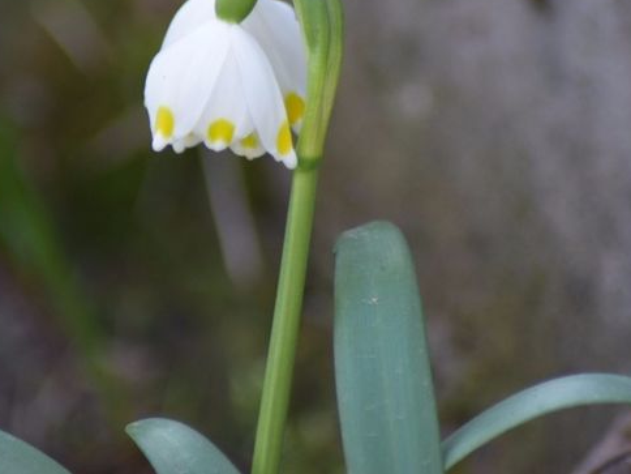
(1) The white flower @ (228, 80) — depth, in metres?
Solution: About 0.31 meters from the camera.
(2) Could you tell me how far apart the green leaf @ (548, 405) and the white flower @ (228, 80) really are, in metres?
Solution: Estimated: 0.08 meters.
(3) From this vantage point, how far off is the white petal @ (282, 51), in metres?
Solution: It's 0.33 meters away.
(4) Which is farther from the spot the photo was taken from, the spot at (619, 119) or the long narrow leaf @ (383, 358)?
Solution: The spot at (619, 119) lies farther out.
